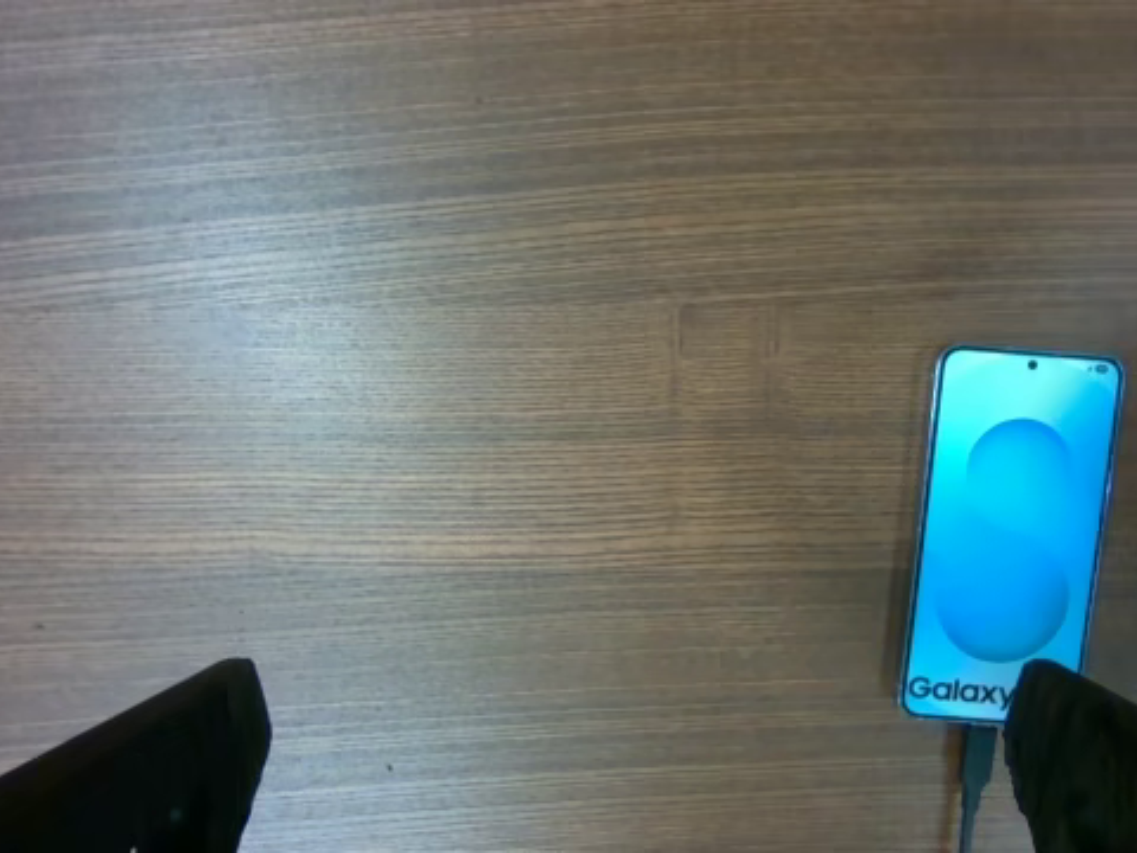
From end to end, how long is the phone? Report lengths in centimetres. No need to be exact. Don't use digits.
Fourteen centimetres.
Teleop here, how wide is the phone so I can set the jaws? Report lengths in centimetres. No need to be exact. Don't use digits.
Seven centimetres.
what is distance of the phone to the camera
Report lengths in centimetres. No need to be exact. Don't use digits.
Twenty-nine centimetres.
